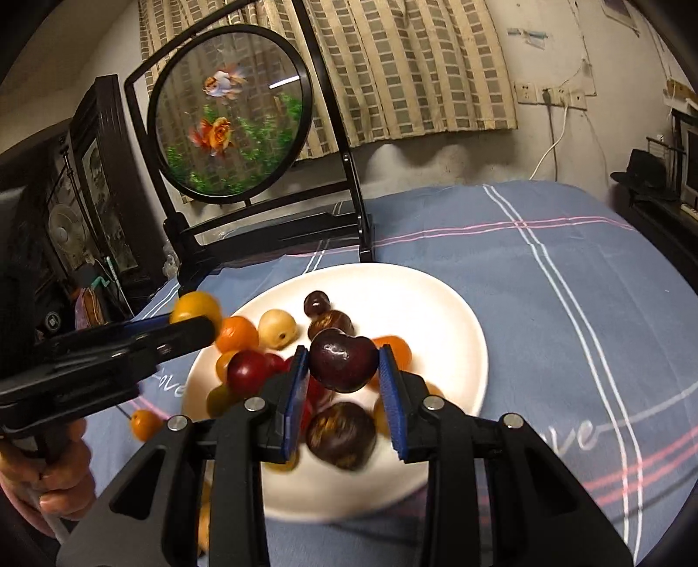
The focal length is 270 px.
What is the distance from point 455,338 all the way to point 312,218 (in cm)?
28.6

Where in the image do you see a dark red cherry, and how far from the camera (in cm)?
(343, 359), 11.3 cm

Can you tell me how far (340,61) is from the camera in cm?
67.9

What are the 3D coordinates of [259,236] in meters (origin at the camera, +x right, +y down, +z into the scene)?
(-0.145, -0.082, 0.430)

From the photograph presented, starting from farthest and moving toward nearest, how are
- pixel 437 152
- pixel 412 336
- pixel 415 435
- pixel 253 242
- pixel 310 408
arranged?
pixel 437 152 → pixel 253 242 → pixel 412 336 → pixel 310 408 → pixel 415 435

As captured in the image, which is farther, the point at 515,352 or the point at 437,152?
the point at 437,152

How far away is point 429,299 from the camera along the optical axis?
23.3cm

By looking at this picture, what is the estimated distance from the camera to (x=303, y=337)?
26.1 cm

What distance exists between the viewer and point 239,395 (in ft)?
0.55

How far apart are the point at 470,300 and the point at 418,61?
0.86 m

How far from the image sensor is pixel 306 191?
372 mm

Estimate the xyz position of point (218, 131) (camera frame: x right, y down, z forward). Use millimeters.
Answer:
(-195, -234, 329)

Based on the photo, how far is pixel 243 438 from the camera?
6.0 cm

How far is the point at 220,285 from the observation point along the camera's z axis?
1.364ft

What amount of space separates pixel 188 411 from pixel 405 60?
3.219ft

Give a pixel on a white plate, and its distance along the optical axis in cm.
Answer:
(436, 314), 22.0 cm

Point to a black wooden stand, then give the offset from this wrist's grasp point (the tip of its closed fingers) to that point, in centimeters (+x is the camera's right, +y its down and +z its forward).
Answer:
[279, 236], offset (-10.8, -11.5, 29.3)

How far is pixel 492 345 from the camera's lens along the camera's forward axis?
0.630 feet

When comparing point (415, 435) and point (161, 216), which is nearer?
point (415, 435)

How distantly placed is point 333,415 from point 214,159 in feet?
1.31
